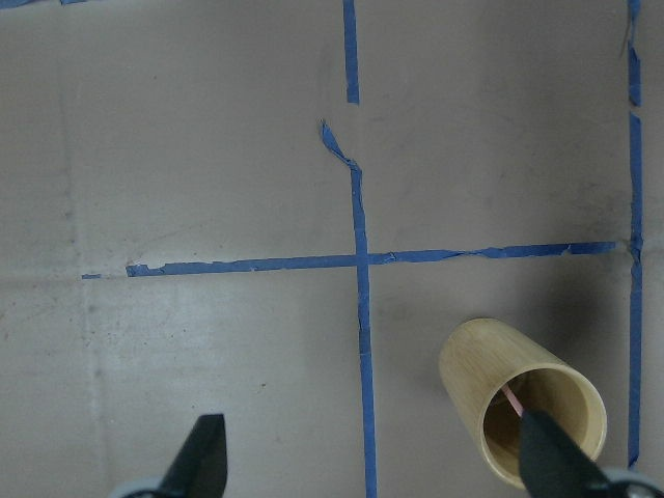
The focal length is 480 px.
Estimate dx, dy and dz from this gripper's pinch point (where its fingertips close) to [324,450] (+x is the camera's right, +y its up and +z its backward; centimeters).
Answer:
(-2.3, -12.6, -27.5)

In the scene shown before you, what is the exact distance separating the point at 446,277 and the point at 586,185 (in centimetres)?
14.2

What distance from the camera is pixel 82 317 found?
16.92 inches

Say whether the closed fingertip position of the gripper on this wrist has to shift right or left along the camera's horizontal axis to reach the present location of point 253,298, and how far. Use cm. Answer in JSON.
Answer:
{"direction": "left", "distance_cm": 8.6}

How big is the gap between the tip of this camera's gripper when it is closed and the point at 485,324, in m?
0.27

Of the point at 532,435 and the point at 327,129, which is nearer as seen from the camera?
the point at 532,435

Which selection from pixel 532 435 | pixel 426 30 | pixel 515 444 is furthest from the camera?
pixel 426 30

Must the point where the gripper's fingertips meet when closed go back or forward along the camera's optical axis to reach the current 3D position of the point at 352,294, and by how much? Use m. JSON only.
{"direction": "forward", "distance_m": 0.262}

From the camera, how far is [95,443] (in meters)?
0.44

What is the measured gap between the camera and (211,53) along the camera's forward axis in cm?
40.7

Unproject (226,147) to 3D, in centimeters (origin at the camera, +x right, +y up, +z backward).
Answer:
(-9.6, 8.5, -41.3)

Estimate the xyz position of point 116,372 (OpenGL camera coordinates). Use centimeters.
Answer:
(-20.1, -11.5, -43.4)

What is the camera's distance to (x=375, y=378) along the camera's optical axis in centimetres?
42.8

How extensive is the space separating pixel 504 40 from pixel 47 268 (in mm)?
443

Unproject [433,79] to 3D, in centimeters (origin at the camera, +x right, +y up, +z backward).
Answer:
(8.0, 14.0, -40.4)

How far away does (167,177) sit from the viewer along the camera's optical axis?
16.41 inches

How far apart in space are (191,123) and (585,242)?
355mm

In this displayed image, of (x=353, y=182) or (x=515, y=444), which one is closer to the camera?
(x=515, y=444)

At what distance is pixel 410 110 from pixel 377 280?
149 millimetres

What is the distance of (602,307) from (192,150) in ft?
1.25

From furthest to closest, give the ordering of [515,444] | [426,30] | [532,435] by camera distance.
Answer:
[426,30] → [515,444] → [532,435]

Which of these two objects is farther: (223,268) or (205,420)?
(223,268)

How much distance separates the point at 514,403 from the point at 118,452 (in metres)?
0.35

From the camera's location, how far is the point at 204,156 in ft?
1.36

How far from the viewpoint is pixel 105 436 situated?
1.440 feet

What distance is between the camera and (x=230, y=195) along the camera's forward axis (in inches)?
16.41

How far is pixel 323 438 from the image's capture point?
43.4 cm
